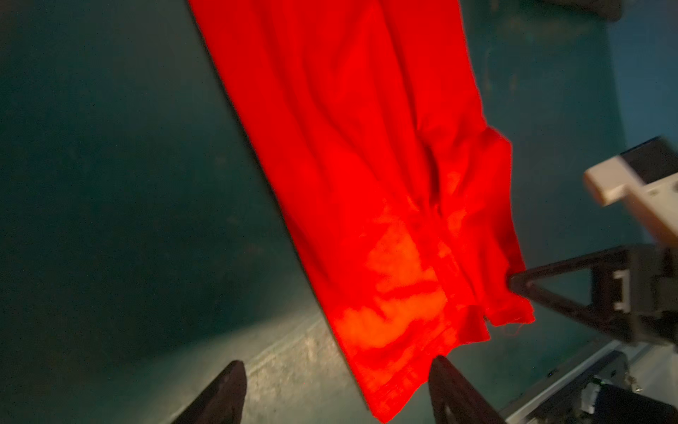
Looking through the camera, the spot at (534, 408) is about 26.1 centimeters away.
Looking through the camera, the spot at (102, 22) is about 14.3 centimeters away.
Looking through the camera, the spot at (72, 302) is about 12.9 centimeters away.
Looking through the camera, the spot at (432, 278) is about 21.0 centimeters away.
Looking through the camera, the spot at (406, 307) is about 19.9 centimeters away.
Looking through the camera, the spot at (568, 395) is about 27.5 centimeters away.
